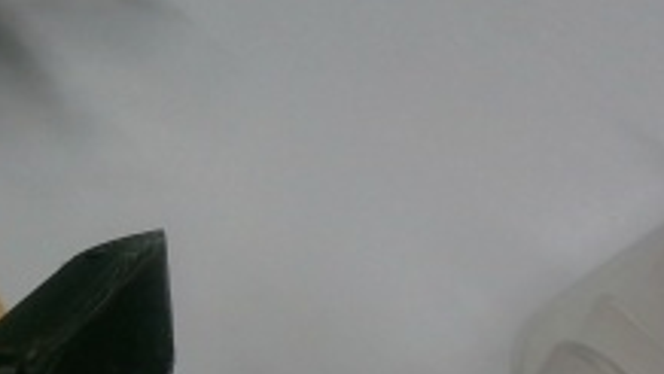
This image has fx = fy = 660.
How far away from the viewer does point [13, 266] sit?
Roughly 25.2 cm from the viewpoint.
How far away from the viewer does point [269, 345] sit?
Roughly 23.0 cm from the viewpoint.
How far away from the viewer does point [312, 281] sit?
Roughly 25.0 cm from the viewpoint.
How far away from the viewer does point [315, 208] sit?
Roughly 27.8 cm from the viewpoint.
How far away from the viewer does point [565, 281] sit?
Roughly 25.1 cm from the viewpoint.
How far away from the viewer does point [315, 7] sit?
Roughly 39.3 cm from the viewpoint.
